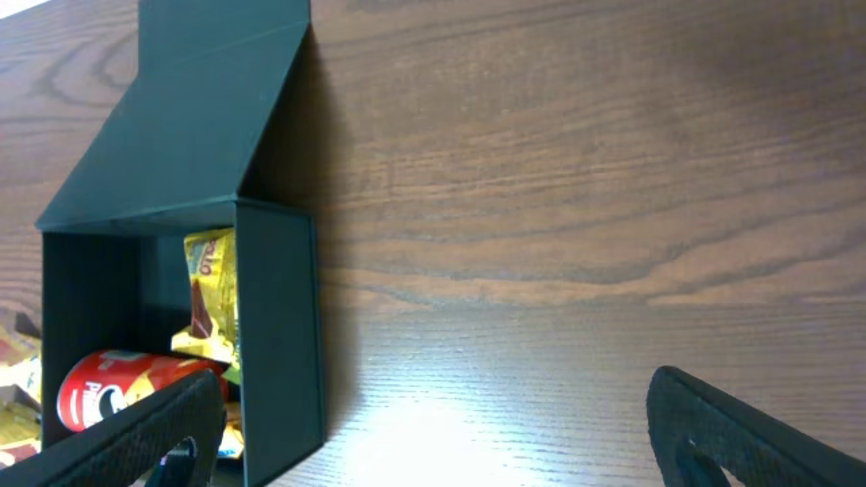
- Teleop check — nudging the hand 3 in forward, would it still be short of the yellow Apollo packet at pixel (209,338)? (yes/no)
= yes
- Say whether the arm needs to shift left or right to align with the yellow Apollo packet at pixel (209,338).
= left
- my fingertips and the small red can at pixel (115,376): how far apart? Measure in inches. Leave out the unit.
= 13.1
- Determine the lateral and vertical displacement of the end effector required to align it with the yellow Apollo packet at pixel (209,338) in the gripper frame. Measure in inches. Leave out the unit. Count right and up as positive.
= (-6.6, -5.2)
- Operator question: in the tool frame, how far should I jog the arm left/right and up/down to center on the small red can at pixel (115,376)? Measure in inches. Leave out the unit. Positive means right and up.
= (-9.2, -6.1)
